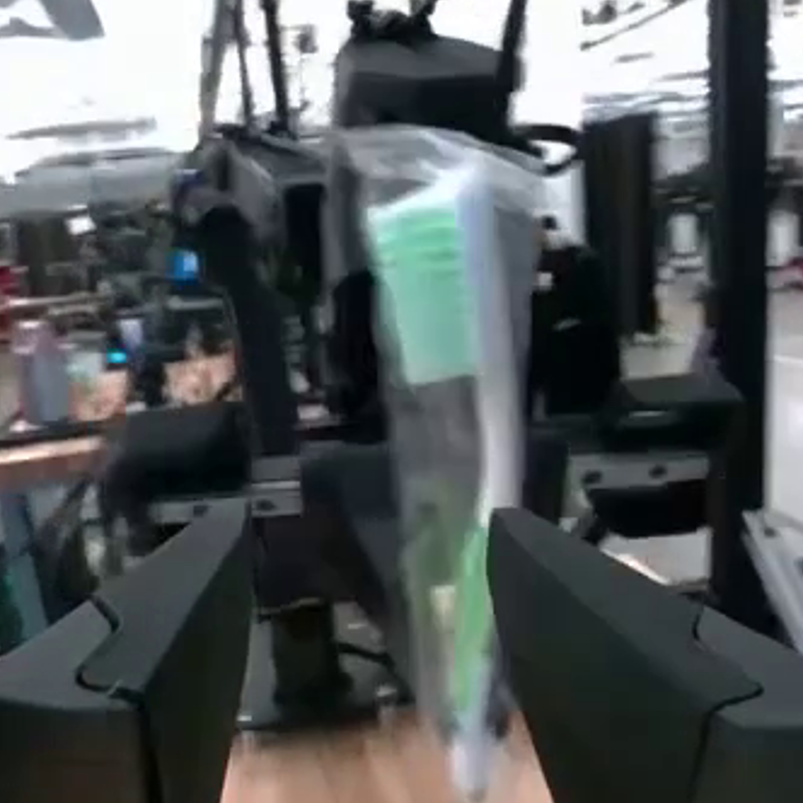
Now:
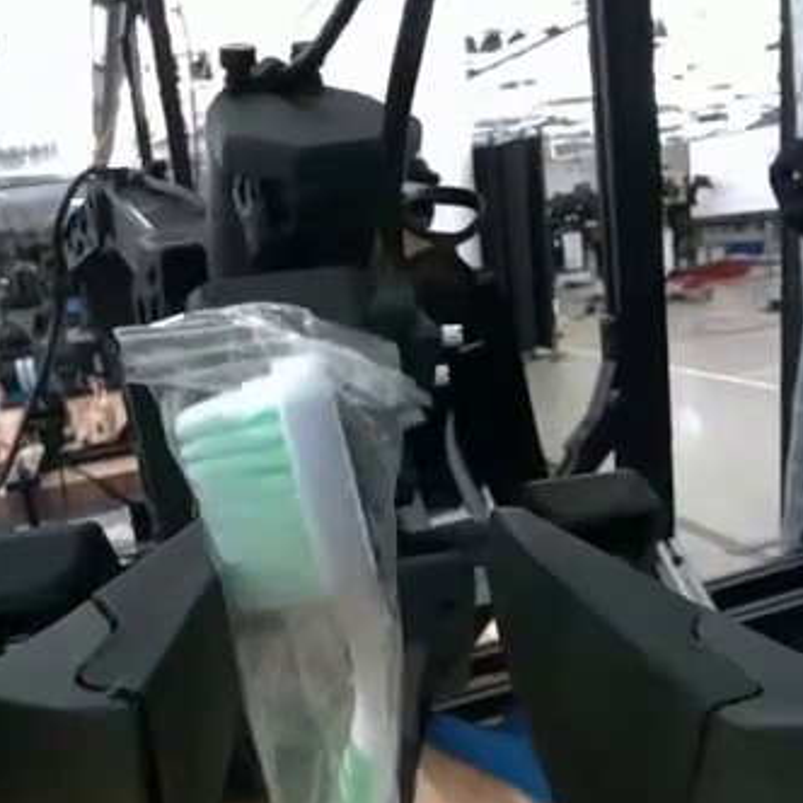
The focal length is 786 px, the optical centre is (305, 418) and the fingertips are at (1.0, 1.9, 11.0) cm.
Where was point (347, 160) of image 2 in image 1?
[462, 92]
